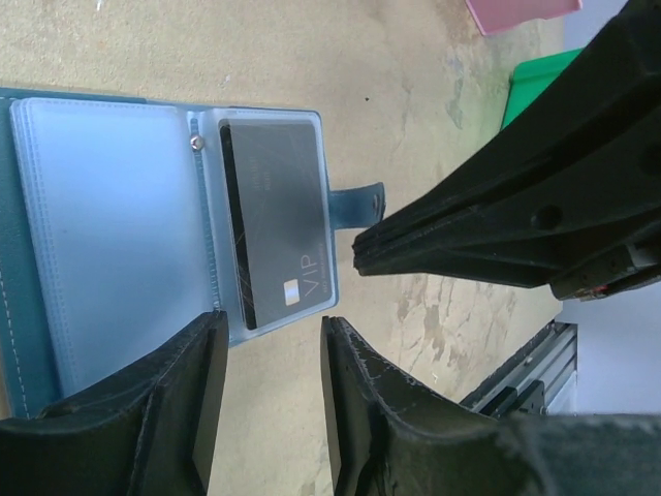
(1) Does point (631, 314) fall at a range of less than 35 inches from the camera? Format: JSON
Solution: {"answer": true}
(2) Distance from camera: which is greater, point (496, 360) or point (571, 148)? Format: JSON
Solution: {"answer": "point (496, 360)"}
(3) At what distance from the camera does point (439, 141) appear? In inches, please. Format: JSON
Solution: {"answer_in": 13.8}
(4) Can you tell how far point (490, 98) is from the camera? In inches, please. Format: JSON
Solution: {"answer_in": 16.8}
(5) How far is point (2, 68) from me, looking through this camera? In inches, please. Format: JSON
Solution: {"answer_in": 5.0}
